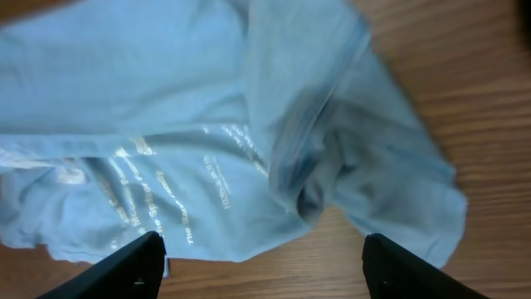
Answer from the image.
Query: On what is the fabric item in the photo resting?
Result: The fabric item is resting on a brown wooden surface.
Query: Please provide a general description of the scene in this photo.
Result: A crumpled, light blue piece of fabric with some white markings lies on a brown wooden surface. Two dark gripper fingers are visible at the bottom edge of the view.
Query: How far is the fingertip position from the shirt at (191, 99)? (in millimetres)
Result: ~187 mm
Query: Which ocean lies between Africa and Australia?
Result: The Indian Ocean lies between Africa and Australia.
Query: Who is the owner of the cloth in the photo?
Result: It is not possible to tell from the photo who owns the cloth.
